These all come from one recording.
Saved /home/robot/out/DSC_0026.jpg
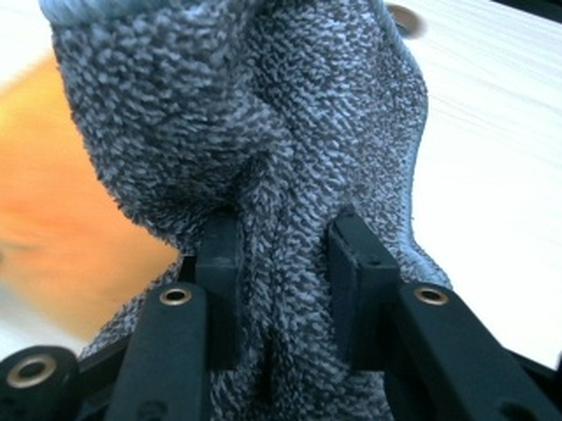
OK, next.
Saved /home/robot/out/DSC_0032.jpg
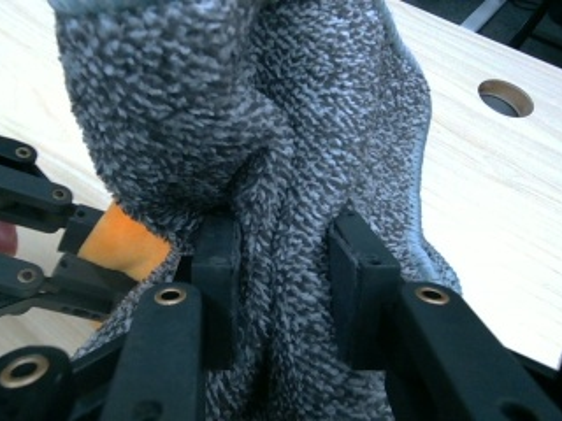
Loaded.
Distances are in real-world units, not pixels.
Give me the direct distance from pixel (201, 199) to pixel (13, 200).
about 9.9 cm
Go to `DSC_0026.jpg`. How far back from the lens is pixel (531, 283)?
about 24.9 cm
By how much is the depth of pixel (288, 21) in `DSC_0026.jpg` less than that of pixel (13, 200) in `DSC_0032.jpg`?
5.0 cm
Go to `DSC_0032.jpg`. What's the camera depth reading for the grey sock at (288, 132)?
about 8.6 cm
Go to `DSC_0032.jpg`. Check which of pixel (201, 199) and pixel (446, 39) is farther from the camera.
pixel (446, 39)
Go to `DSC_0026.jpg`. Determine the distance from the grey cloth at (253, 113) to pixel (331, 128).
about 2.0 cm
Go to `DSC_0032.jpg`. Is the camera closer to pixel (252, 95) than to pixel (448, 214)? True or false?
true
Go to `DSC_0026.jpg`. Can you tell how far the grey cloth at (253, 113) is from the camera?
about 7.9 cm
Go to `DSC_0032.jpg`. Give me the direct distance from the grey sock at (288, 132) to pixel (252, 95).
about 1.3 cm
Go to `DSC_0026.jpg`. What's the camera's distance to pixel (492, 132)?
about 30.8 cm
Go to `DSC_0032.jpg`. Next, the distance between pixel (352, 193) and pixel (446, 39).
about 38.4 cm
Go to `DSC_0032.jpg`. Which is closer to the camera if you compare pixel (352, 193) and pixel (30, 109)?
pixel (352, 193)
